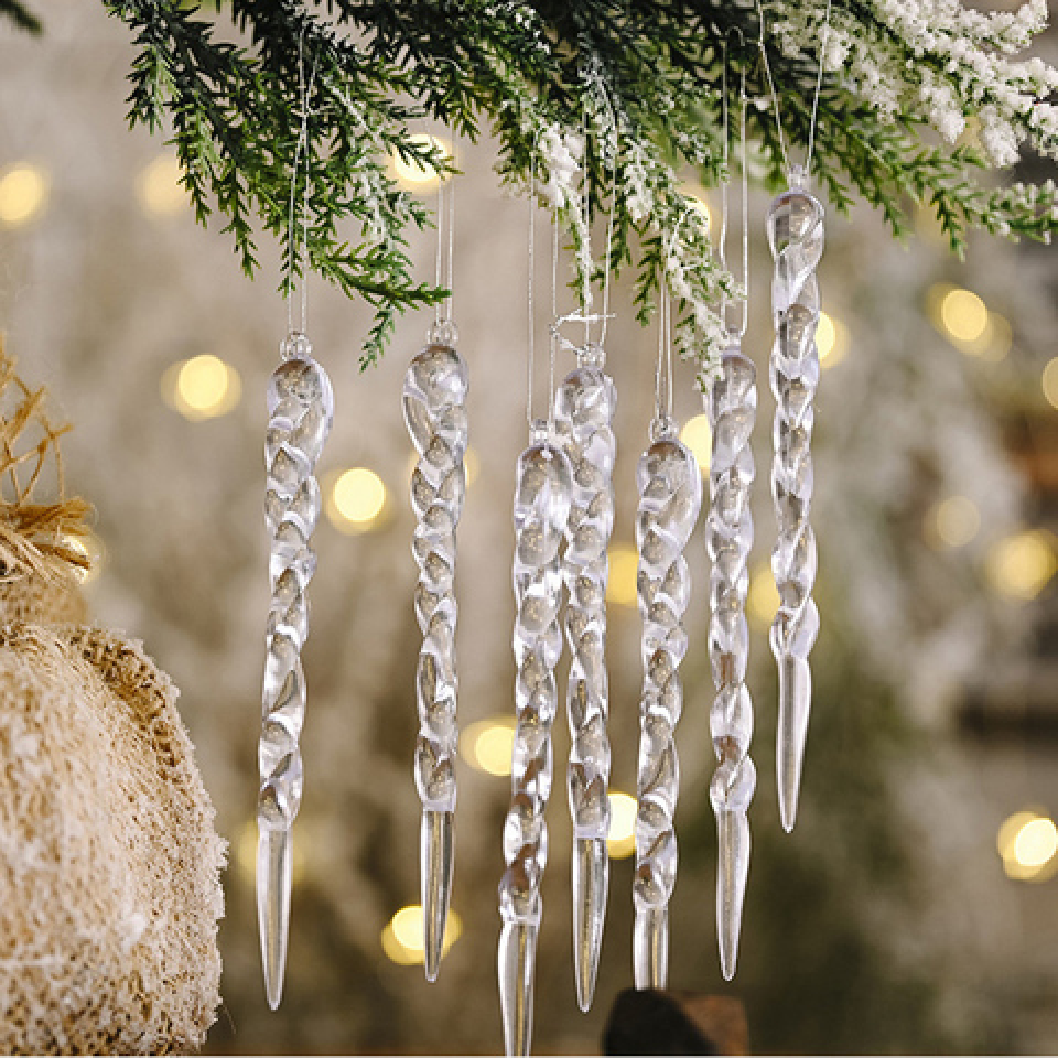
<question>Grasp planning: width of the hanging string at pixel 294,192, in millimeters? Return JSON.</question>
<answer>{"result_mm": 3}</answer>
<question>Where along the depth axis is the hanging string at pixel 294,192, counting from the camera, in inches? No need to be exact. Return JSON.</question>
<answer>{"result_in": 13}</answer>
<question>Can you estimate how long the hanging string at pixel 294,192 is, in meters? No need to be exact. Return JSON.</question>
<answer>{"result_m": 0.06}</answer>
